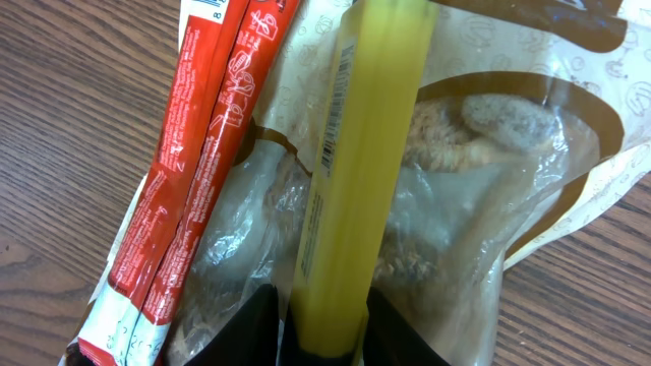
In the gripper's own frame, what's the up/down move from the current aim to the yellow marker?
7.2 centimeters up relative to the gripper axis.
L/R offset to the yellow marker from the tips?
Estimate: 1.2 centimeters right.
